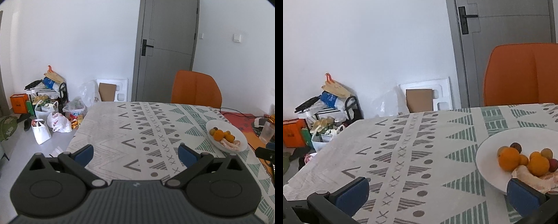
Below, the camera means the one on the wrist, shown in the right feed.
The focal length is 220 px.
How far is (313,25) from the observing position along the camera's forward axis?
6.306 feet

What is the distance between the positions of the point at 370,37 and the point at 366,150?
1580 mm

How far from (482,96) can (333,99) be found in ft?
4.559

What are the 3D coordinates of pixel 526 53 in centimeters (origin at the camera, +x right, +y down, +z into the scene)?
(44.6, -25.8, 82.5)

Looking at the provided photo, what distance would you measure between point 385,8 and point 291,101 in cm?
161.3

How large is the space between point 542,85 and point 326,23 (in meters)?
1.971

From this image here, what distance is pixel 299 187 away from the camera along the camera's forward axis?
0.441 meters

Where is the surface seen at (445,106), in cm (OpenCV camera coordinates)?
(22.5, -5.1, 195.4)

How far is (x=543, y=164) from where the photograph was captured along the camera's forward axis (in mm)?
315

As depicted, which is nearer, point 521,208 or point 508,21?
point 521,208

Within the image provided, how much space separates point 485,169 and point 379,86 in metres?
1.807

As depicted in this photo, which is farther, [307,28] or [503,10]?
[307,28]

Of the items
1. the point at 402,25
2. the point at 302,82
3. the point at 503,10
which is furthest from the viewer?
the point at 302,82

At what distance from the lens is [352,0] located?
176.0 centimetres

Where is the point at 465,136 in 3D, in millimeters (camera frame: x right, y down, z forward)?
(108, 59, 511)

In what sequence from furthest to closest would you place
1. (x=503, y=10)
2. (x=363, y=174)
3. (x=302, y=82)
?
(x=302, y=82), (x=503, y=10), (x=363, y=174)

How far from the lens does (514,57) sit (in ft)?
2.705

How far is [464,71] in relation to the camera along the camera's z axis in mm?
1818

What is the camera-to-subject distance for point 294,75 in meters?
2.192

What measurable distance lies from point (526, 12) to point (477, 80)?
0.739 meters

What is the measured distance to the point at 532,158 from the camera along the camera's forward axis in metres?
0.336

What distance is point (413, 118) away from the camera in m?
0.681

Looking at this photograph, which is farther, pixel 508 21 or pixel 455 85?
pixel 455 85
